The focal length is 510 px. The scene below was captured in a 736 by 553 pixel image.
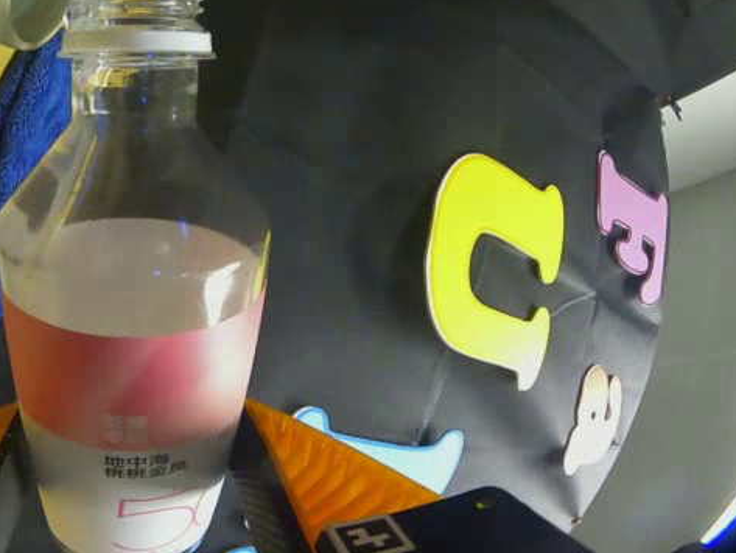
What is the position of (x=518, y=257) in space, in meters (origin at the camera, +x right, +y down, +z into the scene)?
(0.231, -0.020, 0.730)

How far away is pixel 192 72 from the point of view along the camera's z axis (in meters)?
0.085

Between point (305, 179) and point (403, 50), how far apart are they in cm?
24.3

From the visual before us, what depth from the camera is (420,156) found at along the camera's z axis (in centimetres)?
64.1

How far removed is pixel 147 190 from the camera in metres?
0.081

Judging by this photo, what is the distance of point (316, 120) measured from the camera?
59.2 cm

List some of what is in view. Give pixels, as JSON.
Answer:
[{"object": "water bottle", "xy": [136, 288]}]

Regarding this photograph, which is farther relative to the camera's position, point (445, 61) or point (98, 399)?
point (445, 61)

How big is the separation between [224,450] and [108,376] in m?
0.051

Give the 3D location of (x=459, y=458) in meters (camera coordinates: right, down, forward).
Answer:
(0.155, 0.281, 0.659)

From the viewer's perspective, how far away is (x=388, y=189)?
0.615 meters

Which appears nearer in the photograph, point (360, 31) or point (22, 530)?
point (22, 530)

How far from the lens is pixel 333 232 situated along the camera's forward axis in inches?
22.23

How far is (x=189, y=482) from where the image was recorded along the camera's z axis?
111 mm

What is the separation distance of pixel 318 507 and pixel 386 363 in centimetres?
49.3

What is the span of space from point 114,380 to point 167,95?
0.062 meters

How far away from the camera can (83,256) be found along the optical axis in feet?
0.242
